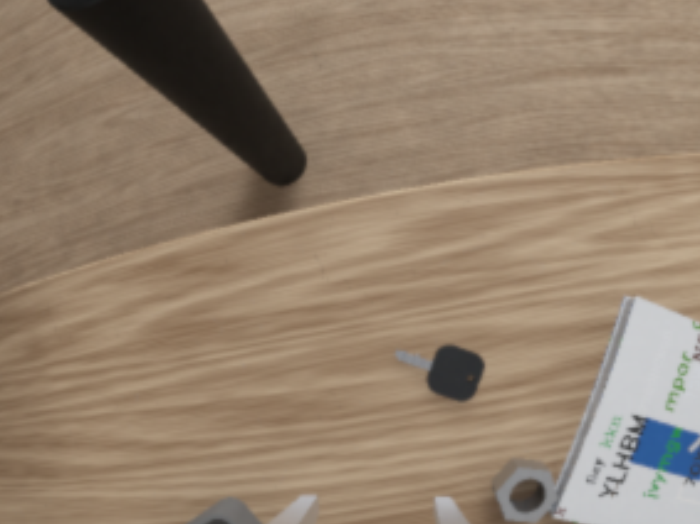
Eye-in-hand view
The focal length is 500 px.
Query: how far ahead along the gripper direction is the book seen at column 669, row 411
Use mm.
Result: 118 mm.
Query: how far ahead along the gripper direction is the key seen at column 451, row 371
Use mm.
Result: 126 mm.
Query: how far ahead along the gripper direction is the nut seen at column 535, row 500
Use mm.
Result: 124 mm.
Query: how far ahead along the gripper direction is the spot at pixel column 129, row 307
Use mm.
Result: 123 mm.
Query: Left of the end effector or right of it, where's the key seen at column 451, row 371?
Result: Right.
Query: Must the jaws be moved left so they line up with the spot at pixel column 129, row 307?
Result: Yep.
